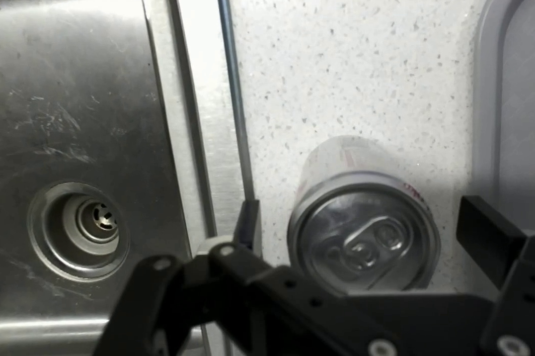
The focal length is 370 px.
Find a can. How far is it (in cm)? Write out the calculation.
Position in the image: (362, 228)
Edge pixels: (290, 218), (429, 209)
Size in pixels = sqrt((429 - 290)**2 + (218 - 209)**2) = 139 px
True size ~ 5.2 cm
Distance = focal length * true size / size in pixels = 370 * 5.2 / 139 = 13.8 cm
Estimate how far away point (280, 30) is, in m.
0.223
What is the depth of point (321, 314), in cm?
8.2
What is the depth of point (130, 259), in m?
0.390
